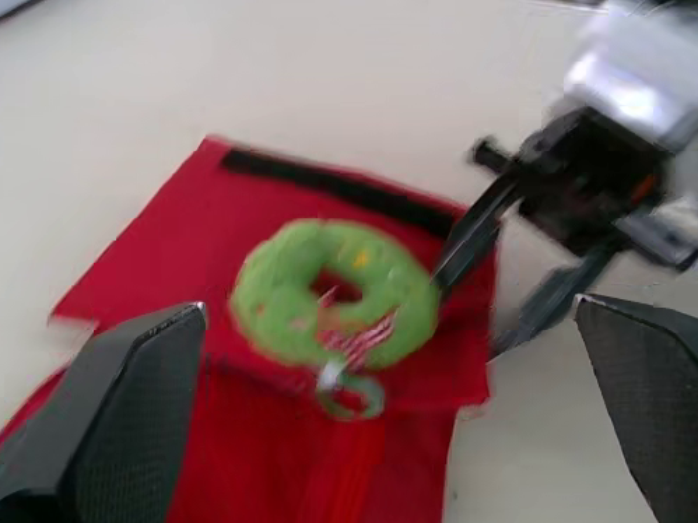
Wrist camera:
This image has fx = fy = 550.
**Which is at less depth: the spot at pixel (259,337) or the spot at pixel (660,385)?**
spot at pixel (660,385)

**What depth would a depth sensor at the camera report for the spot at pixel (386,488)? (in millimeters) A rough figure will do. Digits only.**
219

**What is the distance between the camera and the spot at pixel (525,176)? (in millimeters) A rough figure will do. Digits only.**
233

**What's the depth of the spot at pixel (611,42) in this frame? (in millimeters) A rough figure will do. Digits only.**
202

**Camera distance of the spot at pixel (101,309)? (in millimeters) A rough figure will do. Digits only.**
262

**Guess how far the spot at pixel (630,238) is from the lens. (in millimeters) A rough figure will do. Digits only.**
214

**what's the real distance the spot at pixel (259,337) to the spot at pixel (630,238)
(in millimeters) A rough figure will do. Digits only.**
150

